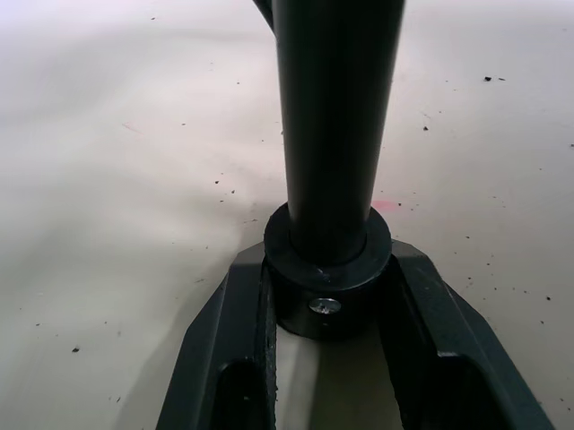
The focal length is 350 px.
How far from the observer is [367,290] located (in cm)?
7.3

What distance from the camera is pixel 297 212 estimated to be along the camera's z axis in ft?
0.23

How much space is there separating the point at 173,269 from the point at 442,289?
73mm

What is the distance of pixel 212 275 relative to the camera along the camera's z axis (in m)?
0.10

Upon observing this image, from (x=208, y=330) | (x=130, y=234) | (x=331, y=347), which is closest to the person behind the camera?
(x=208, y=330)

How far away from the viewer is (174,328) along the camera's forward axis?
0.09 metres

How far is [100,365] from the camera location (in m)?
0.09

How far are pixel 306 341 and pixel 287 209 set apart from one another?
34 mm

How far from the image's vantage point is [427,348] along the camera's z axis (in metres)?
0.06

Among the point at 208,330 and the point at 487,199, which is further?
the point at 487,199

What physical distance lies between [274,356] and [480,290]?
6.1cm

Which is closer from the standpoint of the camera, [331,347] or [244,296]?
[244,296]

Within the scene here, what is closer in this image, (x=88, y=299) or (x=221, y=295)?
(x=221, y=295)

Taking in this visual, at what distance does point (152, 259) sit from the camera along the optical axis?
10.7cm

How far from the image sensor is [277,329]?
0.295 feet

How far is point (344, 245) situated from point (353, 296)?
1.1cm

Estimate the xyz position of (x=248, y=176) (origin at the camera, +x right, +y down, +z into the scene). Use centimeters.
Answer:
(-1.3, -1.3, 12.6)

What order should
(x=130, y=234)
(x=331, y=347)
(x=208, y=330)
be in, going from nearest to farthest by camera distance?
(x=208, y=330)
(x=331, y=347)
(x=130, y=234)

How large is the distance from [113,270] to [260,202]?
5.0 cm

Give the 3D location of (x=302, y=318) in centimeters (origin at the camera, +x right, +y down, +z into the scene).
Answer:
(0.4, 2.3, 7.9)

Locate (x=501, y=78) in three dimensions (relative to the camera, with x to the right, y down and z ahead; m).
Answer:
(0.101, -0.063, 0.164)

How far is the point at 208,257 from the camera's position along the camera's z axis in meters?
0.11
